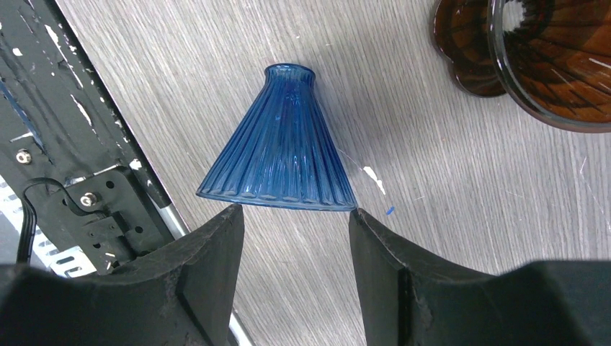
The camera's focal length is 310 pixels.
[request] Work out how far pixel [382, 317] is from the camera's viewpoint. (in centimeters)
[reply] 9.0 centimeters
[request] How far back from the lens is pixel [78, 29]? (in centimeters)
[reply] 20.0 centimeters
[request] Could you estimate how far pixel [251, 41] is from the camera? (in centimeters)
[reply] 19.9 centimeters
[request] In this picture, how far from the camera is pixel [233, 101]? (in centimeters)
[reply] 21.3 centimeters
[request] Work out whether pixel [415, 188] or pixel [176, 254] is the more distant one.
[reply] pixel [415, 188]
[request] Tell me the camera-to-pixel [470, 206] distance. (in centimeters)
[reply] 23.4 centimeters
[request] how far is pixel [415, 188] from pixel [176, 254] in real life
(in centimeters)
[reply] 18.7 centimeters
